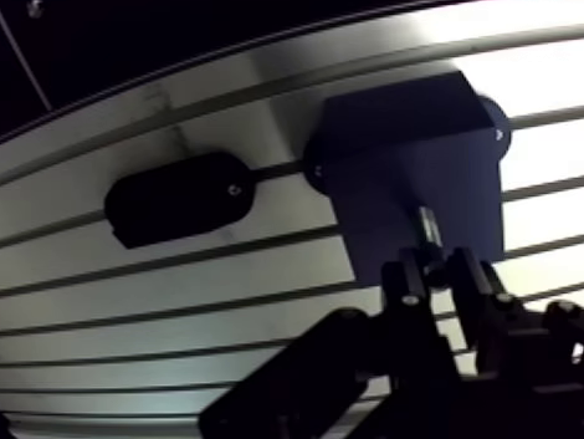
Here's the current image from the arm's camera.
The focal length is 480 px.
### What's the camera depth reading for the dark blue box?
192 millimeters.

